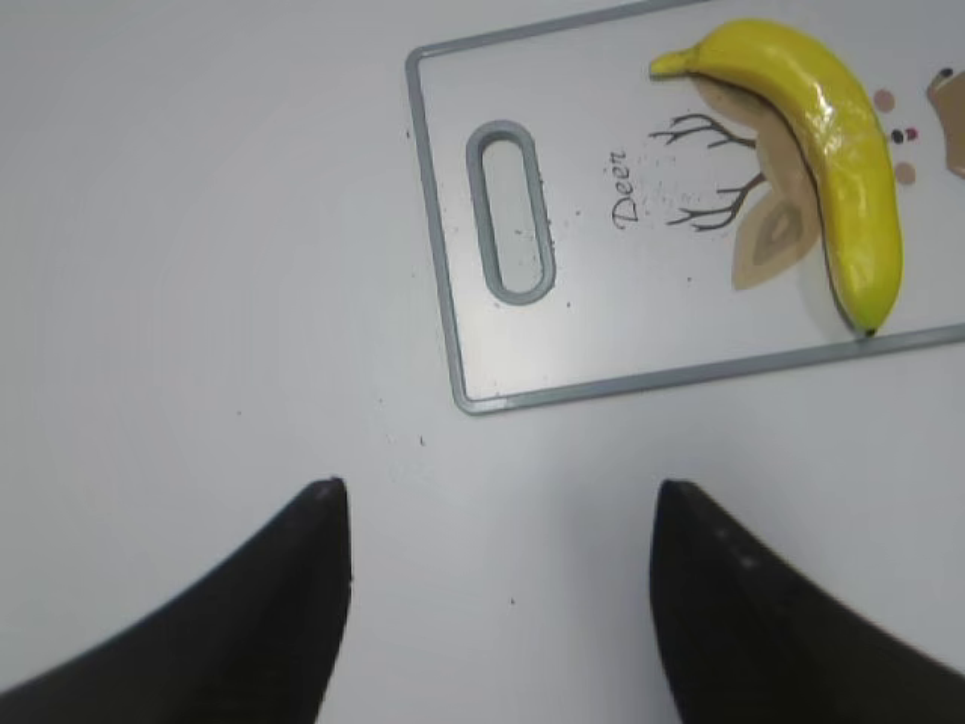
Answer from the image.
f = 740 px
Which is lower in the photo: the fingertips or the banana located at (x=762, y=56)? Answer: the fingertips
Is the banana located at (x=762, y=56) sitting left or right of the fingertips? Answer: right
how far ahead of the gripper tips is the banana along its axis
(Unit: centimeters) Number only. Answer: 31.6
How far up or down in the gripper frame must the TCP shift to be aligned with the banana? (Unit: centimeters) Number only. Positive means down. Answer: -7.4
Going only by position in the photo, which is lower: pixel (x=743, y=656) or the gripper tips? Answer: pixel (x=743, y=656)
